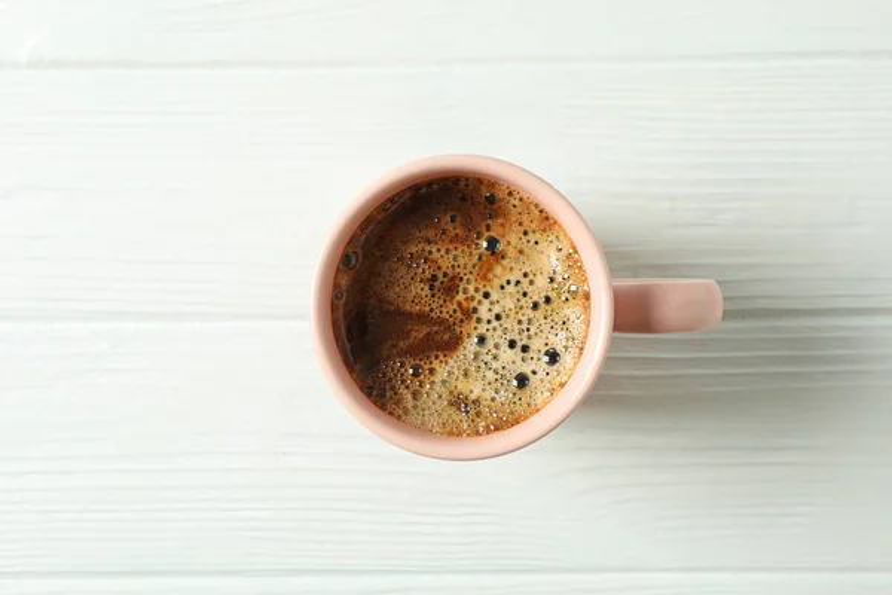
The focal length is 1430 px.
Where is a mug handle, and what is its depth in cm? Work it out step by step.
Pixel: (666, 305)
Edges: (614, 307), (721, 305)
Apparent size = √((721 − 614)² + (307 − 305)²) = 107 px
Actual size ≈ 3.1 cm
Distance from the camera = focal length × actual size ÷ apparent size = 1430 × 3.1 ÷ 107 = 41.4 cm
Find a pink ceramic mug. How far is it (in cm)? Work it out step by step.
Pixel: (604, 310)
Edges: (312, 316), (720, 301)
Apparent size = √((720 − 312)² + (316 − 301)²) = 408 px
Actual size ≈ 11.9 cm
Distance from the camera = focal length × actual size ÷ apparent size = 1430 × 11.9 ÷ 408 = 41.7 cm
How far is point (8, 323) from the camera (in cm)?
47.7
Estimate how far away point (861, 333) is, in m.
0.478
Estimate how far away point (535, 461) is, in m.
0.480
